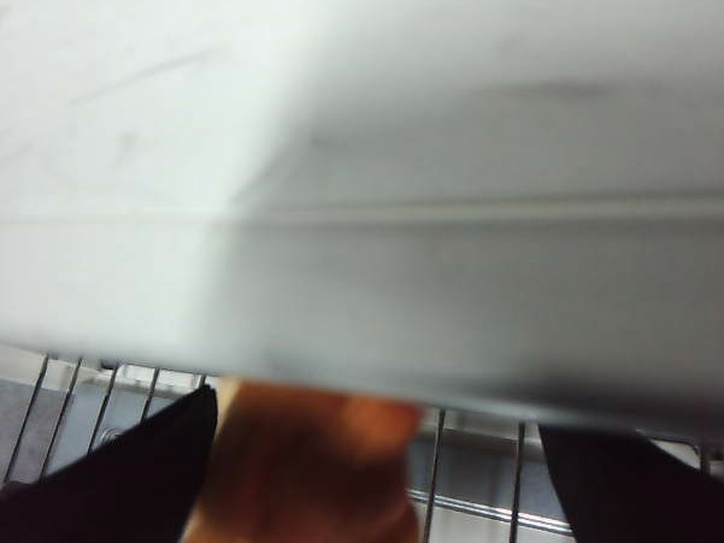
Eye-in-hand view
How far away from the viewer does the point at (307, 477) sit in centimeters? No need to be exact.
Roughly 12 cm from the viewpoint.
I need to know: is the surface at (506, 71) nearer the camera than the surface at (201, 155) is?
yes
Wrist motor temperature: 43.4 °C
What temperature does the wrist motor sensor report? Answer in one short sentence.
The wrist motor is at 43.4 °C.
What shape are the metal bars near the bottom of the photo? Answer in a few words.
Thin, straight rods
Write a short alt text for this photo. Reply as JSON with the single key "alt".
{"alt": "Blurry close-up of a pale surface above an orange-brown object, with dark gripper fingers and thin metal bars at the bottom"}
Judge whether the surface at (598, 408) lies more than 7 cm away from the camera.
yes
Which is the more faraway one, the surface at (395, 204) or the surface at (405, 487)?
The surface at (405, 487), it's more distant.
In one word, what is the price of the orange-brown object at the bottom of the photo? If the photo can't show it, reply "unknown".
Unknown
